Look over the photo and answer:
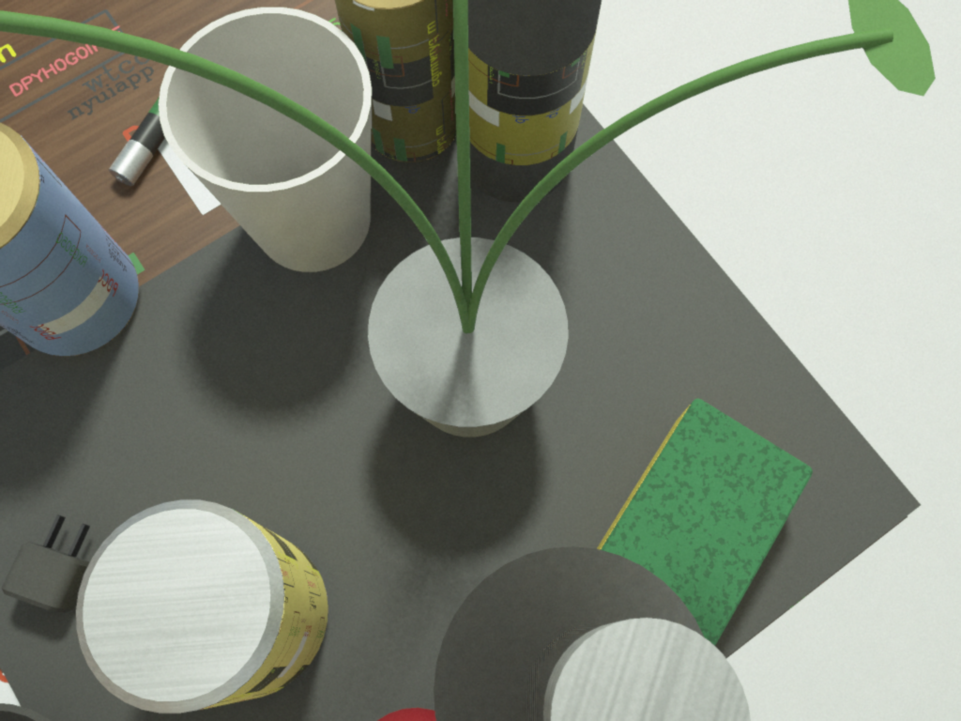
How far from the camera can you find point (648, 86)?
1322 mm

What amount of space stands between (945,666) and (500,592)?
3.435 ft

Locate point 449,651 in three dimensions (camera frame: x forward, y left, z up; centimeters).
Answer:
(24.7, 0.8, -7.7)

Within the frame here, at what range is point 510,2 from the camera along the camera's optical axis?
0.355 meters

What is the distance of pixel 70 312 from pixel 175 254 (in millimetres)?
77

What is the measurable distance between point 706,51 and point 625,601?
1256 millimetres

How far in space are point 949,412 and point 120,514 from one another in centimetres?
106.0

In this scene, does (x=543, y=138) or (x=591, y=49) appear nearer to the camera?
(x=591, y=49)

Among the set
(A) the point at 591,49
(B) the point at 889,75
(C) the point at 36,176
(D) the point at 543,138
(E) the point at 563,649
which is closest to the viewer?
(E) the point at 563,649

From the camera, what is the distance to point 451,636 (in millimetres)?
250

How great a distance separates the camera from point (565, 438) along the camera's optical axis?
0.460m

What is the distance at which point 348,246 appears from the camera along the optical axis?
0.472m

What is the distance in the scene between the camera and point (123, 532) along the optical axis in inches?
13.29

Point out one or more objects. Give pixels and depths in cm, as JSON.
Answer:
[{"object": "plug", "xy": [48, 572], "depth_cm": 41.8}, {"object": "can", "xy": [198, 609], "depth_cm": 33.0}]

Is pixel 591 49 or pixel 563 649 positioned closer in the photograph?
pixel 563 649

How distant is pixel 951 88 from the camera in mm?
1322

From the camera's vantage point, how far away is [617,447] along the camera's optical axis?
45.9cm

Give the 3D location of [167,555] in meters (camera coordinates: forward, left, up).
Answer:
(0.335, 0.112, -0.070)
